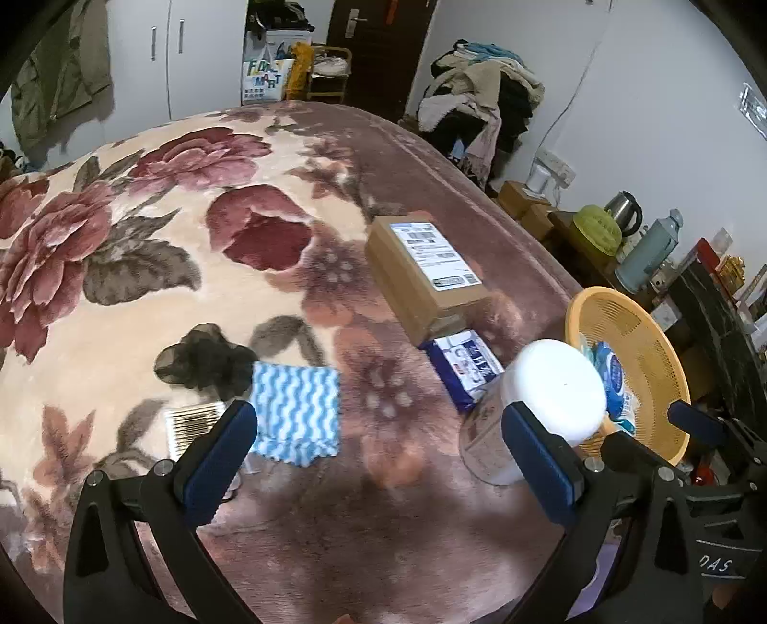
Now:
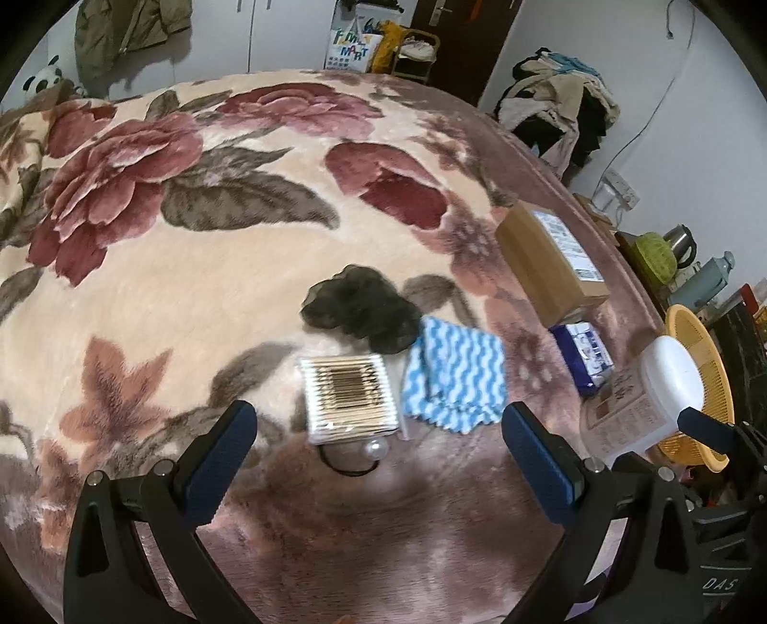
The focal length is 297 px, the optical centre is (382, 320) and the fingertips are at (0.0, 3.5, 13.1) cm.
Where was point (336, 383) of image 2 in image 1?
[187, 429]
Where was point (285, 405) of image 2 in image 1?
[161, 448]
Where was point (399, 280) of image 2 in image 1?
[247, 328]
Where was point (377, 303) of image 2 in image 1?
[205, 359]
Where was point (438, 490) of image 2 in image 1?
[295, 516]
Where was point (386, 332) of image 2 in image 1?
[219, 383]
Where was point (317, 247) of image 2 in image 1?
[182, 310]
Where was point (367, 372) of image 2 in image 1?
[211, 417]
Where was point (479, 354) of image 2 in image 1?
[309, 391]
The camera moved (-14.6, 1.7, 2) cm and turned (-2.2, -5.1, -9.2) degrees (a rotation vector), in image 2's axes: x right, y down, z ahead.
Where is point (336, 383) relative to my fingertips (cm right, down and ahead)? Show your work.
Same point in image 1: (187, 429)
Lens distortion: too large to triangulate
Estimated depth ≈ 23.1 cm
Right of the camera ≈ -3.7 cm
Down from the camera ≈ 5.0 cm
From the fingertips = (right, down, depth) - fingertips = (-3.7, 5.0, 23.1) - (0.0, 3.5, 13.1) = (-3.7, 1.5, 10.0) cm
Between the fingers? no
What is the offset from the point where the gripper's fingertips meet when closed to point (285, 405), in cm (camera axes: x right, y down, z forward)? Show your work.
Same point in image 1: (161, 448)
Lens distortion: too large to triangulate
Estimated depth ≈ 23.1 cm
Right of the camera ≈ -8.1 cm
Down from the camera ≈ 7.1 cm
From the fingertips = (right, down, depth) - fingertips = (-8.1, 7.1, 23.1) - (0.0, 3.5, 13.1) = (-8.1, 3.6, 10.0) cm
Between the fingers? no
